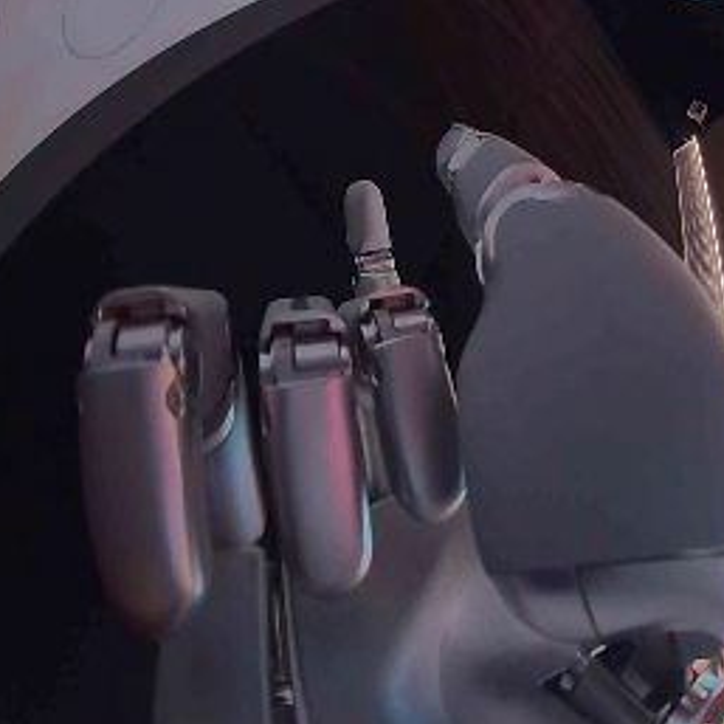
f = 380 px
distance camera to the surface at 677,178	191.9 cm
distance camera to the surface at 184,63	23.9 cm
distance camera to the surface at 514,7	121.4 cm
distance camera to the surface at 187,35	20.5 cm
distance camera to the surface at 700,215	149.6 cm
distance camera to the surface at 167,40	19.4 cm
